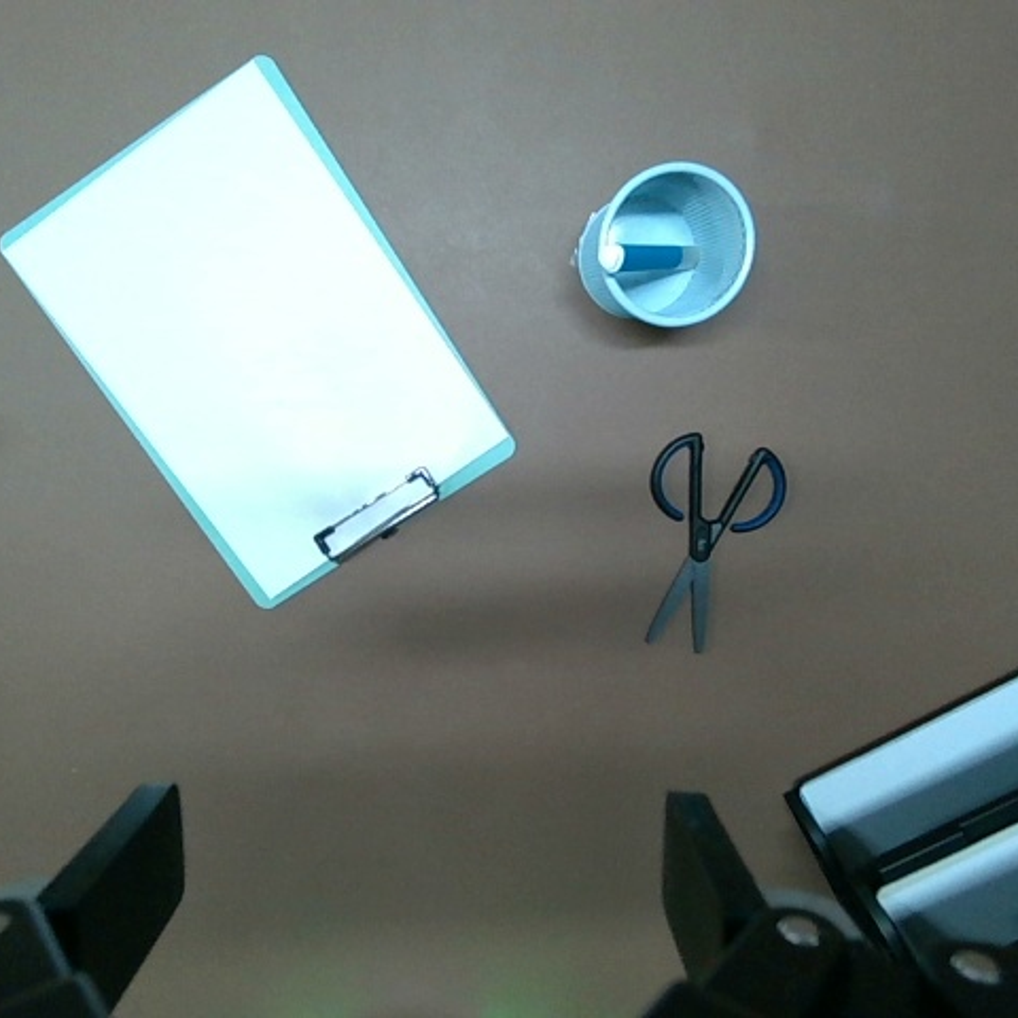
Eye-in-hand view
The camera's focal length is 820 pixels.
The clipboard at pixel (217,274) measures 22.0 cm across.
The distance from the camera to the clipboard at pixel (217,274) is 55.4 cm.
